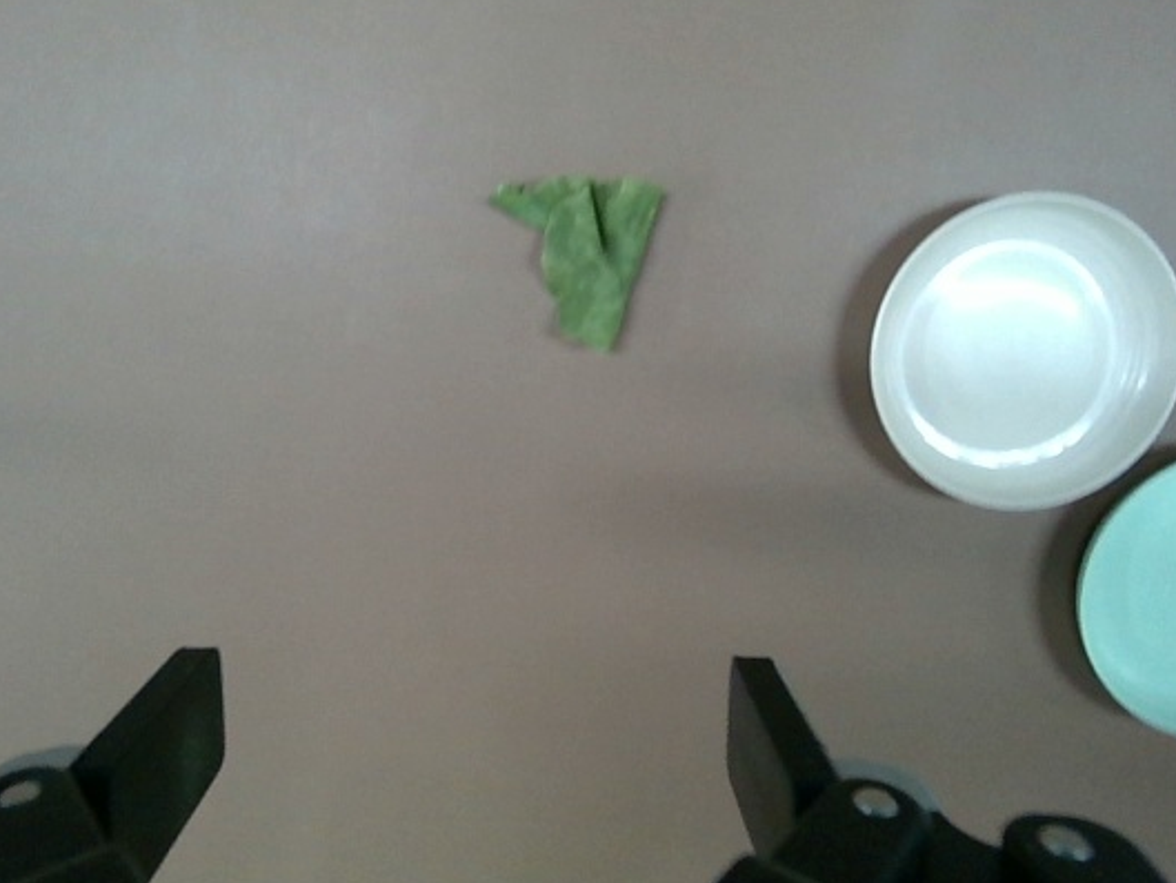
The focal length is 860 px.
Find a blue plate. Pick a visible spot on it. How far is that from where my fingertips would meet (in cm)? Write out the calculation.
Where the fingertips would meet: pixel (477, 698), depth ≈ 16.4 cm
Blue plate: pixel (1159, 568), depth ≈ 57.0 cm
Ahead = object depth − fingertip depth = 57.0 − 16.4 = 40.6 cm
Right of the fingertips ≈ 42.9 cm
Down from the fingertips ≈ 6.9 cm
Total distance = √(ahead² + right² + down²) = √(40.6² + 42.9² + 6.9²) = 59.5 cm
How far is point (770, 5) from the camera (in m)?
0.53
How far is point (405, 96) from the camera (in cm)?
54.1
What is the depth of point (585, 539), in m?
0.58
